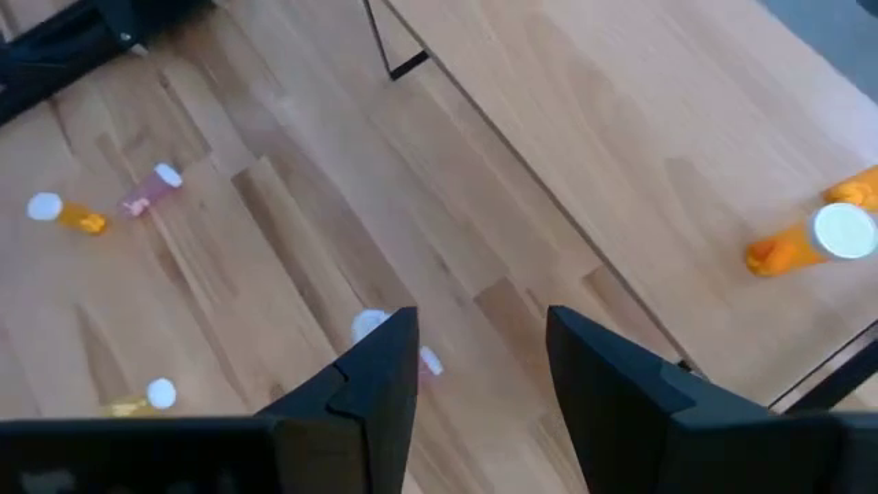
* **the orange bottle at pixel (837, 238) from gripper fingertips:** 0.191 m
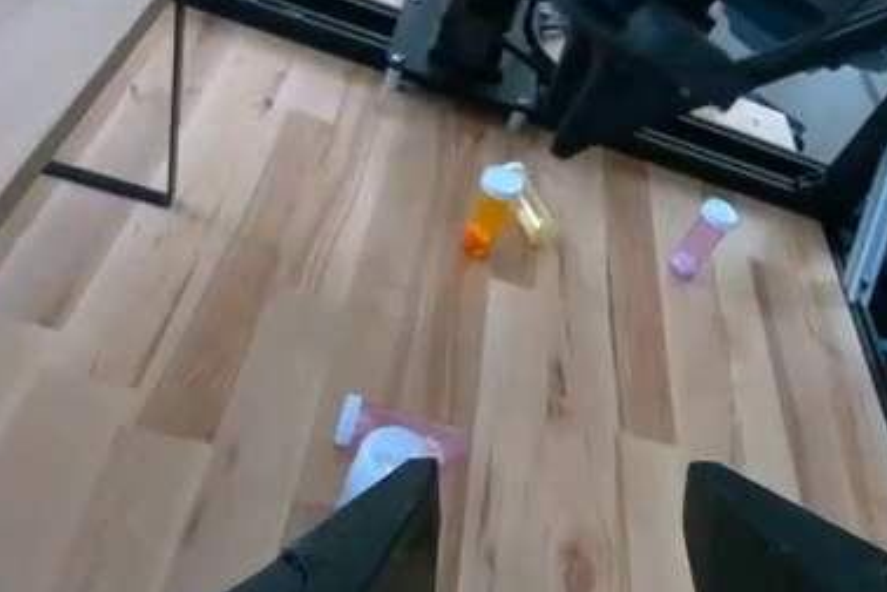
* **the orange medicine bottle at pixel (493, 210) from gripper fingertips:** 0.413 m
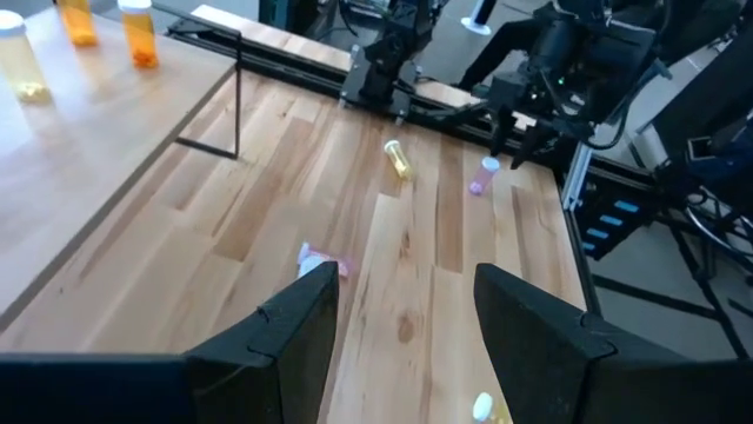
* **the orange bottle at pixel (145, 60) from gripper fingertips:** 0.398 m
